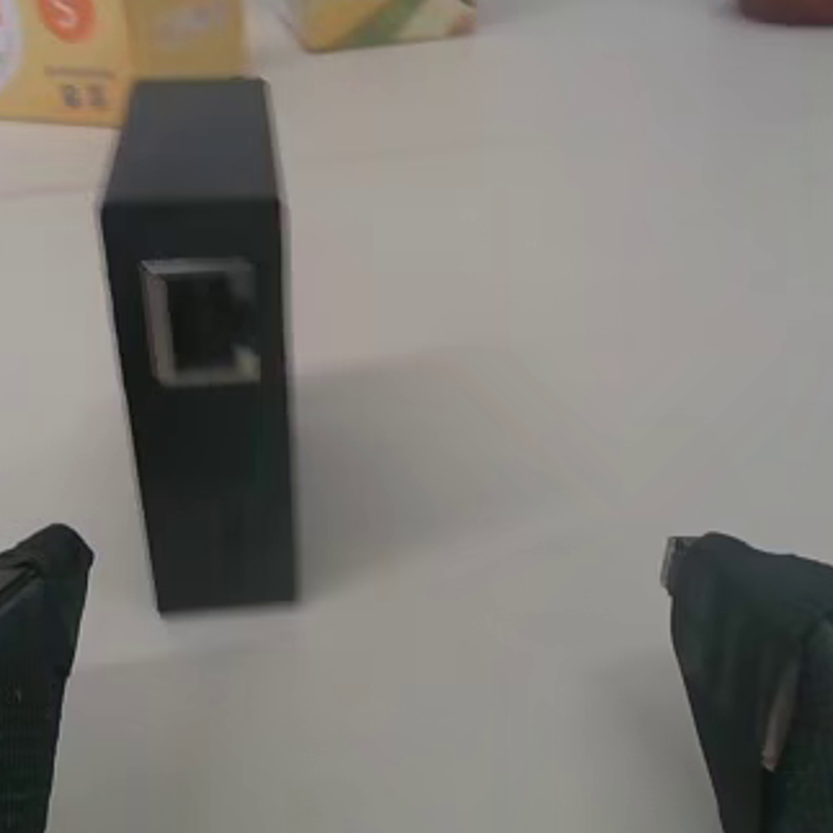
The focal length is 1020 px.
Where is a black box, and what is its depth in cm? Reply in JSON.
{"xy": [192, 205], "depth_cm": 10.5}
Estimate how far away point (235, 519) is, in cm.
12.6
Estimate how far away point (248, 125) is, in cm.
12.5
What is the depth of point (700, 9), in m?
0.38
